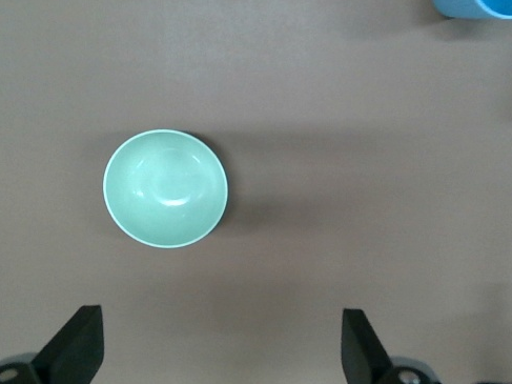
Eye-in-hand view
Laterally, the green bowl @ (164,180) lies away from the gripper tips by 9.2 cm to the left.
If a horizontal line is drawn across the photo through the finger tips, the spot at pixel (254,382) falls below it.
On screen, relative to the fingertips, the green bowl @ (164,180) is higher.
